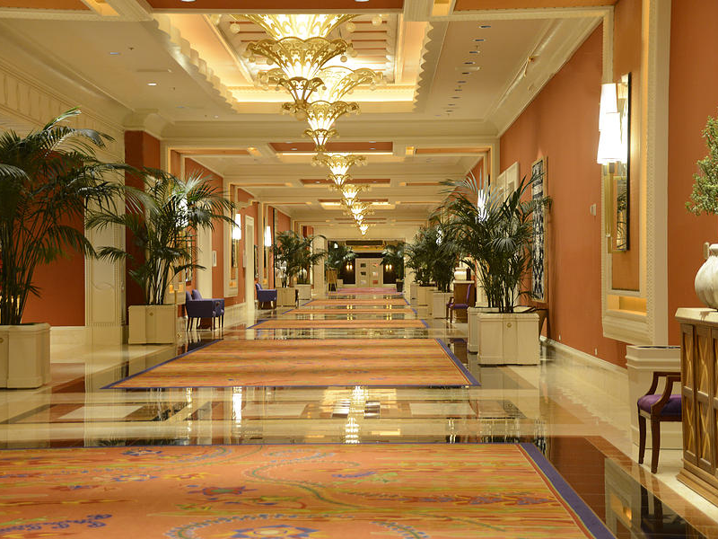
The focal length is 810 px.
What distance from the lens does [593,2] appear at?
298 inches

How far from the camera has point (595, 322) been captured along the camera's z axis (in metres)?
8.84

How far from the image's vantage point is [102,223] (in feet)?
41.6

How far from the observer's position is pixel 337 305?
89.7 feet

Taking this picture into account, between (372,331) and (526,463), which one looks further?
(372,331)

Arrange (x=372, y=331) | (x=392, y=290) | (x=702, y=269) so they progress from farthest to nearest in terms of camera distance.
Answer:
(x=392, y=290), (x=372, y=331), (x=702, y=269)

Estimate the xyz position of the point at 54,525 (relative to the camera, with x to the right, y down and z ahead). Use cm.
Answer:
(-138, 116, 368)

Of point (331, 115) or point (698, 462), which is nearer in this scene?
point (698, 462)

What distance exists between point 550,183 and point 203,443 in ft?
22.9

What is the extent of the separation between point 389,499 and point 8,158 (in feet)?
19.4

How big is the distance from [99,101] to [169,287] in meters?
3.80

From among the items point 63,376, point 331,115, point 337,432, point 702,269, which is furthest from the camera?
point 331,115

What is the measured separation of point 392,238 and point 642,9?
43915 mm

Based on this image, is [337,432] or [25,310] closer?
[337,432]

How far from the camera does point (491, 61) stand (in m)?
10.8

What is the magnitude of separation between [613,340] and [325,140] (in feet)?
18.5

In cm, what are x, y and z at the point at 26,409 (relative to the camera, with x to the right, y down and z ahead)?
(-292, 123, 711)

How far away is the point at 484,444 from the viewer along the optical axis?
5.38 meters

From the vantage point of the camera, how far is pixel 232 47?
11681 millimetres

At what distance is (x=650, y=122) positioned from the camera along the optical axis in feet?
21.0

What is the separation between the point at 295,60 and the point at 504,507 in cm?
714

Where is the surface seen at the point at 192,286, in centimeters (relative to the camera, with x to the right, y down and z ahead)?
(-375, 37, 1824)

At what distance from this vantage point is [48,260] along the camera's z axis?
8.58 m
